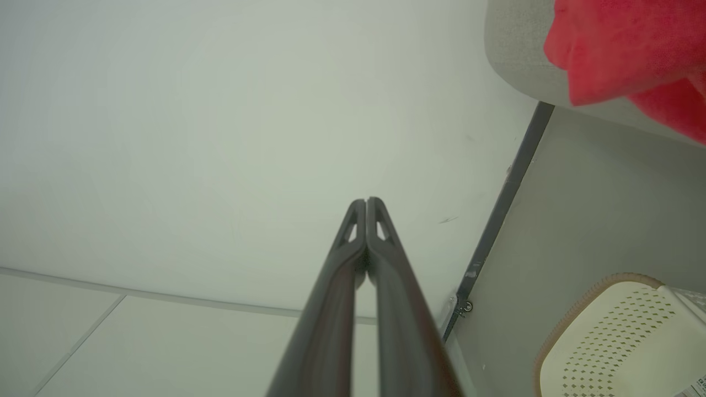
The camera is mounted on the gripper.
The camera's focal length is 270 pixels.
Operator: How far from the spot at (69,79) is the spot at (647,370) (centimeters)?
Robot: 140.1 cm
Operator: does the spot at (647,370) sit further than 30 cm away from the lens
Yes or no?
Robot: yes
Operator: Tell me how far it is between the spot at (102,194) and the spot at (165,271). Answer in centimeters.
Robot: 32.8 cm
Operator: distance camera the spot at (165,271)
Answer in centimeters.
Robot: 99.4 cm
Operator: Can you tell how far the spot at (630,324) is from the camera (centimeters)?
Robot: 45.4 cm
